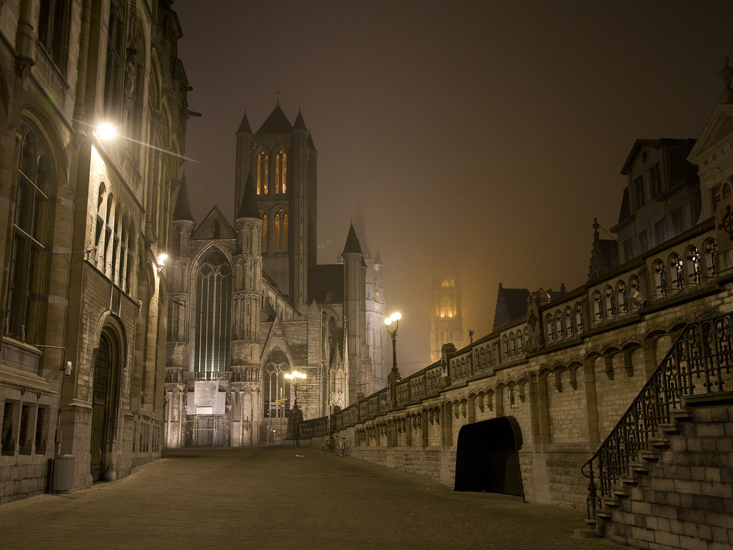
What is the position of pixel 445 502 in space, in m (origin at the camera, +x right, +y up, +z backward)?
(1.87, -5.42, -15.90)

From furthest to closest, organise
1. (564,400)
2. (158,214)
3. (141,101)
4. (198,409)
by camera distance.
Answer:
(198,409) > (158,214) > (141,101) > (564,400)

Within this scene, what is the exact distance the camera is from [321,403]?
6794 centimetres

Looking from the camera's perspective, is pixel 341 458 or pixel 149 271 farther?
pixel 341 458

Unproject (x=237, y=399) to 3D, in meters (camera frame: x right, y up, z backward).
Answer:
(-12.09, -11.70, -62.51)

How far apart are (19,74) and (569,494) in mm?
14372

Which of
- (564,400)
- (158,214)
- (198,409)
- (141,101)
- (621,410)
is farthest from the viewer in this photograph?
(198,409)

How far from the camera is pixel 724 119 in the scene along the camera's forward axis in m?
23.6

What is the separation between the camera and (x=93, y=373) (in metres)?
19.4

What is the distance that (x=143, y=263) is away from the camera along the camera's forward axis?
89.5 feet

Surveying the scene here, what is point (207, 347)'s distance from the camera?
67.3 metres

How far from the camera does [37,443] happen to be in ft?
51.6

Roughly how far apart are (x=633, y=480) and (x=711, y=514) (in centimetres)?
138

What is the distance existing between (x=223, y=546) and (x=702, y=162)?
22.9m

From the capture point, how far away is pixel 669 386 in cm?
997

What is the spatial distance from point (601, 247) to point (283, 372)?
1429 inches

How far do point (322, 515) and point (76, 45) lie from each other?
13.8 meters

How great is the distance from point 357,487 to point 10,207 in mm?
11951

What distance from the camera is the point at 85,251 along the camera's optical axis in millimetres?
17714

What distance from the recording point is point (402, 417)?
2904 centimetres

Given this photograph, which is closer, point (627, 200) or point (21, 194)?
point (21, 194)

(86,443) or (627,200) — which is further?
(627,200)

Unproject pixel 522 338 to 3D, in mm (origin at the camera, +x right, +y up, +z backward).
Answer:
(4017, -1635, -17251)
